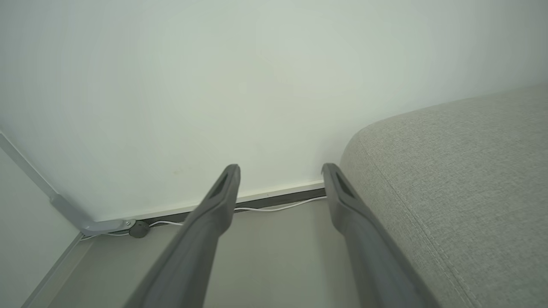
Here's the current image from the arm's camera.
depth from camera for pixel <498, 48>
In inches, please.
17 inches
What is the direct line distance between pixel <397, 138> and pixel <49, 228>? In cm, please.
88 centimeters
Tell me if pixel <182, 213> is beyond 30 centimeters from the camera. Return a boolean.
true
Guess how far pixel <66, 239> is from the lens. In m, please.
0.60 meters
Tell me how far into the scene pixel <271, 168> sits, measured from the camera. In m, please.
0.60 meters
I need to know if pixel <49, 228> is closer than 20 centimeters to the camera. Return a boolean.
false
